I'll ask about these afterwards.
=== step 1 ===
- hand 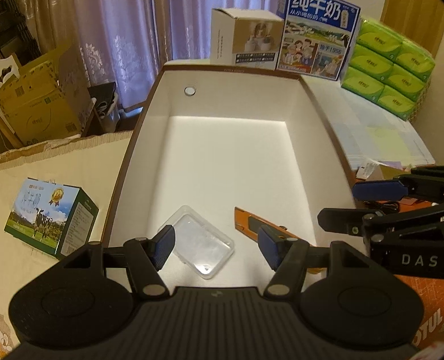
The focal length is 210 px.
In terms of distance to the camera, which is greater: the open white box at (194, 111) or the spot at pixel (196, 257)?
the open white box at (194, 111)
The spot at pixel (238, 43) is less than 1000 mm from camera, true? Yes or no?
yes
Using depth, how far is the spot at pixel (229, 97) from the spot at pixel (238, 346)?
roughly 387 mm
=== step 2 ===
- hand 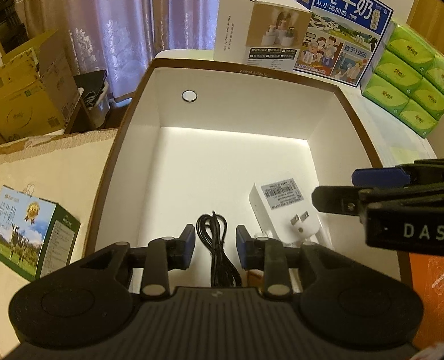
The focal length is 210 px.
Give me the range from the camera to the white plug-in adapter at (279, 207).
roughly 226 mm
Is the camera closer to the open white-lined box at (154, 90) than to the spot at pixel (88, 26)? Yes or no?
yes
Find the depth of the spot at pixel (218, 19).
roughly 350 mm
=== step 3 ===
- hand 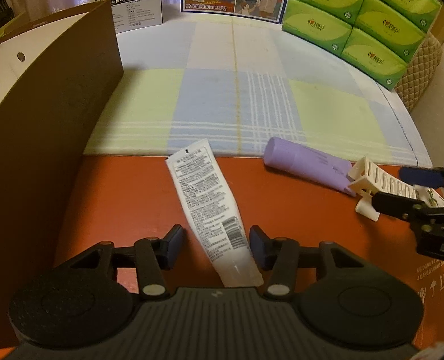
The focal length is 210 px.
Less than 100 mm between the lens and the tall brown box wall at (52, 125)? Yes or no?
no
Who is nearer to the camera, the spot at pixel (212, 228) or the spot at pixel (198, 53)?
the spot at pixel (212, 228)
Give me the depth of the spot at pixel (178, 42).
roughly 294 mm
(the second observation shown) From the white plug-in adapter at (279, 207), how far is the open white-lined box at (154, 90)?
roughly 204 mm
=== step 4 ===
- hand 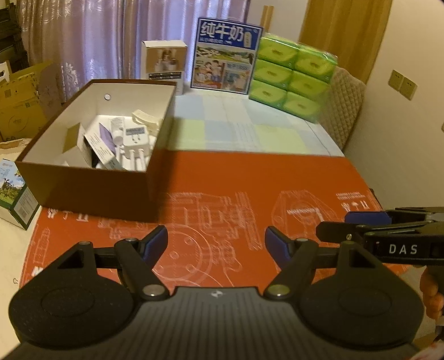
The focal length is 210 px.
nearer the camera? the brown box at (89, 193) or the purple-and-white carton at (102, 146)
the brown box
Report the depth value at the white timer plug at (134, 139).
roughly 432 mm
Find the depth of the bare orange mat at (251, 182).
roughly 453 mm
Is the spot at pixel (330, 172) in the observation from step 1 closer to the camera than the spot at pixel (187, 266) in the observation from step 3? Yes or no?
no
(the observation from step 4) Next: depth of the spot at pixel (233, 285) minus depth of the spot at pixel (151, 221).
roughly -51 mm
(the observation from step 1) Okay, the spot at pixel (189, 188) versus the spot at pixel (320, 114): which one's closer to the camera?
the spot at pixel (320, 114)
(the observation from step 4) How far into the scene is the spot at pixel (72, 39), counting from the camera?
roughly 1051 mm
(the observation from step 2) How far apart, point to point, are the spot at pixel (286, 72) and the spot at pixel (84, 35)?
roughly 1426 mm
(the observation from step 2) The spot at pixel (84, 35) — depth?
roughly 913 mm
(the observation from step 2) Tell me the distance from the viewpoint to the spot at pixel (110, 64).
roughly 1164 mm
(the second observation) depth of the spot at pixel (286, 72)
roughly 231 mm
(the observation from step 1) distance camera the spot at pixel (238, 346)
roughly 39 mm
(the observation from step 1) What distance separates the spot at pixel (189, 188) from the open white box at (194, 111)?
roughly 169 mm
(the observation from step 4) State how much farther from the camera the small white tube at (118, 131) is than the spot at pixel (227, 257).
roughly 144 mm
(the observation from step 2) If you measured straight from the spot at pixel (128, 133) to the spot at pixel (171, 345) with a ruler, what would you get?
roughly 168 mm
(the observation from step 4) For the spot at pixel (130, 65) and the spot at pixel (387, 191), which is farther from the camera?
the spot at pixel (130, 65)
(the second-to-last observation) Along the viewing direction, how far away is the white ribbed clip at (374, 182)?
roughly 159 mm
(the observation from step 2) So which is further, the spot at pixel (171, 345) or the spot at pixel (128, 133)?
the spot at pixel (128, 133)
